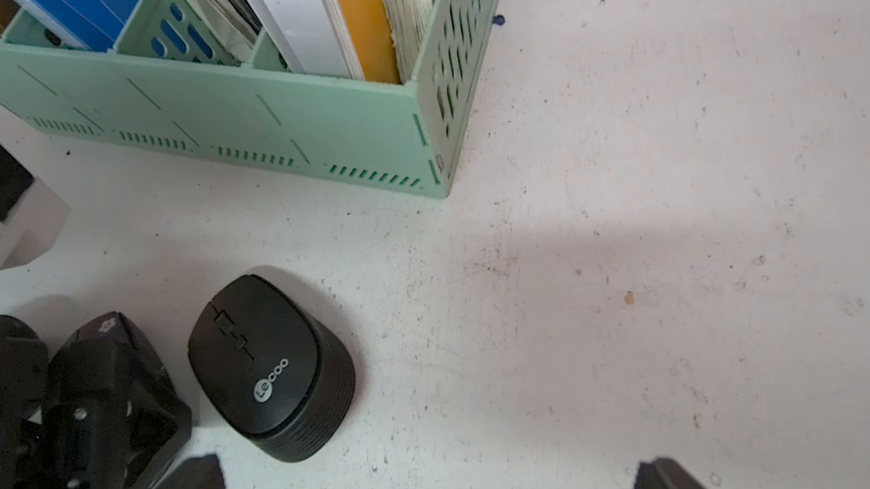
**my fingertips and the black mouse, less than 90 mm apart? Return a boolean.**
False

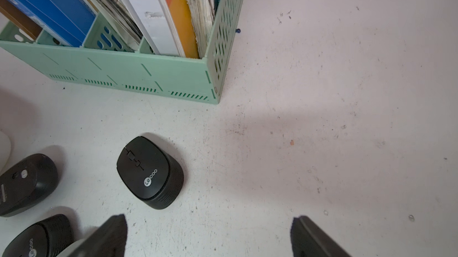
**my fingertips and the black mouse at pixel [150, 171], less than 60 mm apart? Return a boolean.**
False

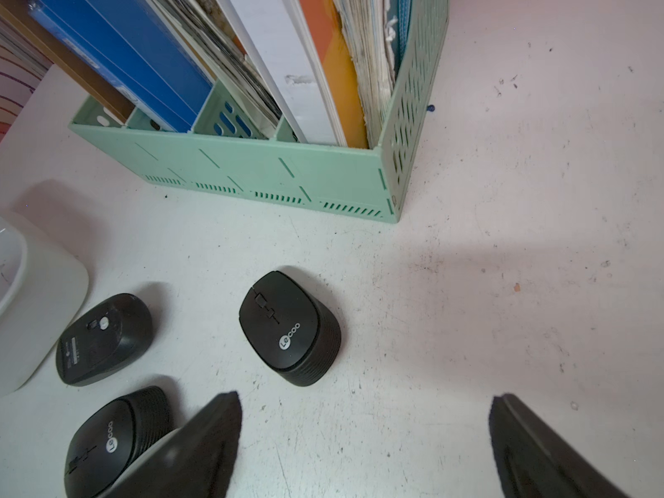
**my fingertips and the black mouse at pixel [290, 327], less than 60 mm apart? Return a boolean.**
False

